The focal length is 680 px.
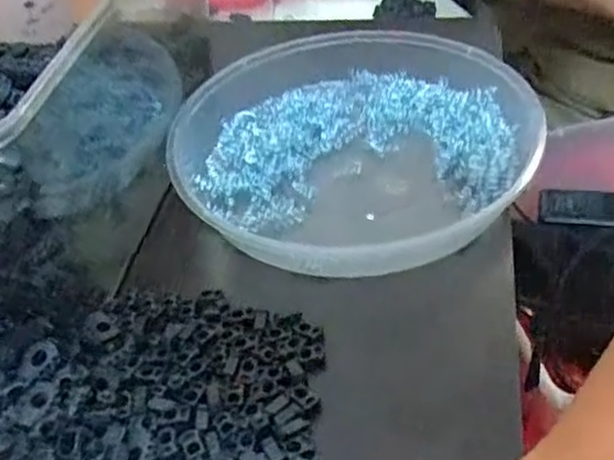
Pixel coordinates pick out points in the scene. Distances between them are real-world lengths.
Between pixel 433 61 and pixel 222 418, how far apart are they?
31.9 cm

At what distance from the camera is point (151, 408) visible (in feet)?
1.085

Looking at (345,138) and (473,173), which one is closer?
(473,173)

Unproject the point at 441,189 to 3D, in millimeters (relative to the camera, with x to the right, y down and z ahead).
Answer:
(86, -26, 430)

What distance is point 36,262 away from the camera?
14.13 inches

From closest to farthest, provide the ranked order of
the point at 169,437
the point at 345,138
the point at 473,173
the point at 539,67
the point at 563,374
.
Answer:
the point at 169,437, the point at 473,173, the point at 345,138, the point at 563,374, the point at 539,67

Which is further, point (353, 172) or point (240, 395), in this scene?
point (353, 172)

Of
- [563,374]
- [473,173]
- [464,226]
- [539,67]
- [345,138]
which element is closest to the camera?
[464,226]

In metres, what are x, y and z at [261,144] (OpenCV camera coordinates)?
(-0.031, -0.059, 0.472)

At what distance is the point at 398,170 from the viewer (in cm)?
45.2

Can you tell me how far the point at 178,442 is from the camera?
1.021ft

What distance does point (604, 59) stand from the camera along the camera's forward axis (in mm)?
799

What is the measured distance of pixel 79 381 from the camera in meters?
0.339

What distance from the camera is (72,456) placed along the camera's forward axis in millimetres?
303

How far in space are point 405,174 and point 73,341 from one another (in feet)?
0.740

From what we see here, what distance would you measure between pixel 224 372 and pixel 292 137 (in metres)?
0.191

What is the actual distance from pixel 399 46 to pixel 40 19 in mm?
296

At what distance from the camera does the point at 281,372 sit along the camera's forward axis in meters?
0.339

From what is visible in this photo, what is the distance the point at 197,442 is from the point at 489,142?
261 millimetres

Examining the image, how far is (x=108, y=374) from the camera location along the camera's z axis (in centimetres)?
34.7

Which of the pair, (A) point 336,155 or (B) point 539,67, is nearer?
(A) point 336,155

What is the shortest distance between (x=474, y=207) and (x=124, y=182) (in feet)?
0.700

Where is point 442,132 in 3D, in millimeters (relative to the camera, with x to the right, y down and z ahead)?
(93, -67, 465)
